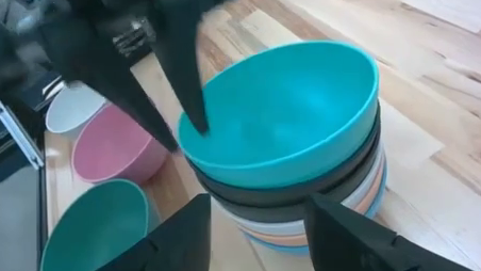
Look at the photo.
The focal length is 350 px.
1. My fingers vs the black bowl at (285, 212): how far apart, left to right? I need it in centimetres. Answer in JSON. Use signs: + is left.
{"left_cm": -2.9}
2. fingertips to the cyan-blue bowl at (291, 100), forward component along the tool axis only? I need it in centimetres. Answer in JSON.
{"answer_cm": 22.1}
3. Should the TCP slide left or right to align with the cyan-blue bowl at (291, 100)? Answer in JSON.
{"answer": "right"}
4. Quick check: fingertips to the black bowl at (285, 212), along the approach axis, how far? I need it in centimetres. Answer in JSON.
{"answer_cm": 9.9}
